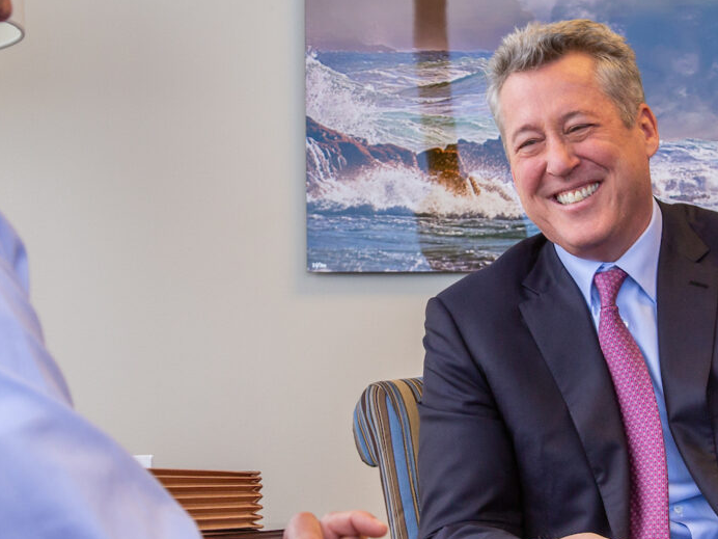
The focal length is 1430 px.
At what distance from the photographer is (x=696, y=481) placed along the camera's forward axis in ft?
6.86

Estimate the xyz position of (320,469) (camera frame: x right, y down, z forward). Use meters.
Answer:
(-0.08, 0.43, 3.04)

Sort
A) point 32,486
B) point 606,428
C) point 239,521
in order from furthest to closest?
point 239,521 → point 606,428 → point 32,486

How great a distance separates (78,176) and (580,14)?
1143mm

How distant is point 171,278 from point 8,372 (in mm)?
2055

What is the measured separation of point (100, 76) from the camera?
3120 mm

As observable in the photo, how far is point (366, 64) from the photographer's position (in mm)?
3098

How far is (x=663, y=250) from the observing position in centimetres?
230

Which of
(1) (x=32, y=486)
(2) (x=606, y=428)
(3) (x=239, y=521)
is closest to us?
(1) (x=32, y=486)

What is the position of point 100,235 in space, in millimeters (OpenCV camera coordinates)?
(-553, -73, 3080)

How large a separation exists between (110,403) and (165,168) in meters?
0.52

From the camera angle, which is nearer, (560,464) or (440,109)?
(560,464)

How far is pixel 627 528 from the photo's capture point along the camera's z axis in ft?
6.97

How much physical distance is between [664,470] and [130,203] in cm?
142

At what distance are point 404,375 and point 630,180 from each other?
0.90 metres

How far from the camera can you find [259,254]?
10.1ft

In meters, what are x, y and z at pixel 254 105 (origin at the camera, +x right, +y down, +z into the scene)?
(-0.22, -0.35, 3.11)

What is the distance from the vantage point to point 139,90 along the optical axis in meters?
3.12

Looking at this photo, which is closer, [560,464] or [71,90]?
[560,464]

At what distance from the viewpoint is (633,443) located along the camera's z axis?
2.18 meters

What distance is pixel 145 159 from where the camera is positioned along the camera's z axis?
3.10 meters

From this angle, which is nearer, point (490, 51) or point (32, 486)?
point (32, 486)

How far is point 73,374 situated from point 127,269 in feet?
0.82
